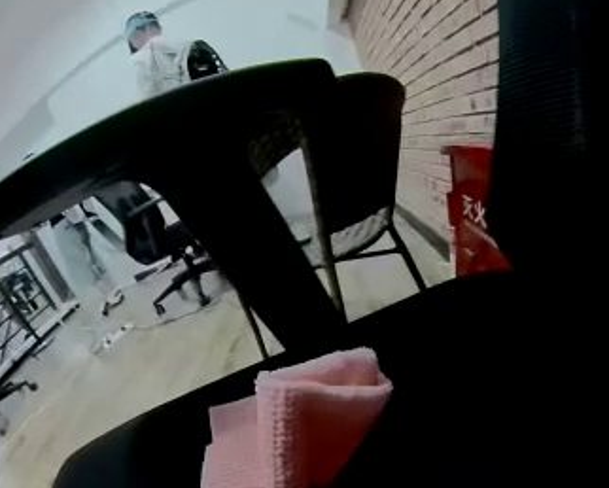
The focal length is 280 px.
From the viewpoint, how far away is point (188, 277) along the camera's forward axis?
1.915 m

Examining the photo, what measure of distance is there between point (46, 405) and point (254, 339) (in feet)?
4.586

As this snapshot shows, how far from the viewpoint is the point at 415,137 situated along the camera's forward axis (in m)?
1.452

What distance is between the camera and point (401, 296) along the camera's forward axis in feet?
3.571

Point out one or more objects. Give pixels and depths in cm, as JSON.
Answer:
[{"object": "cloth", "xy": [299, 434], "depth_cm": 7.8}]

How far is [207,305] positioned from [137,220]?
662 mm

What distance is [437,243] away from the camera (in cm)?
140.9

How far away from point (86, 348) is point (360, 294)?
2.015m

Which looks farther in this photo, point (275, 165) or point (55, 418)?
point (55, 418)

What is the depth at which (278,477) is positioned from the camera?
74 millimetres

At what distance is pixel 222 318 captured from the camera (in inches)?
54.53

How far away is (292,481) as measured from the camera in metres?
0.074

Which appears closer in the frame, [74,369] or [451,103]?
[451,103]

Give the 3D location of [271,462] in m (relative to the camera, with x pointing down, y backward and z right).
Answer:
(0.073, -0.076, -0.011)

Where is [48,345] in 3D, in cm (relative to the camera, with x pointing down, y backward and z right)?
(85.7, -226.3, -274.2)

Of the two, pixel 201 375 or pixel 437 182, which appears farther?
pixel 437 182

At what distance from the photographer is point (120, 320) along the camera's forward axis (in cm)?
199.6

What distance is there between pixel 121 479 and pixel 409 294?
1110 millimetres
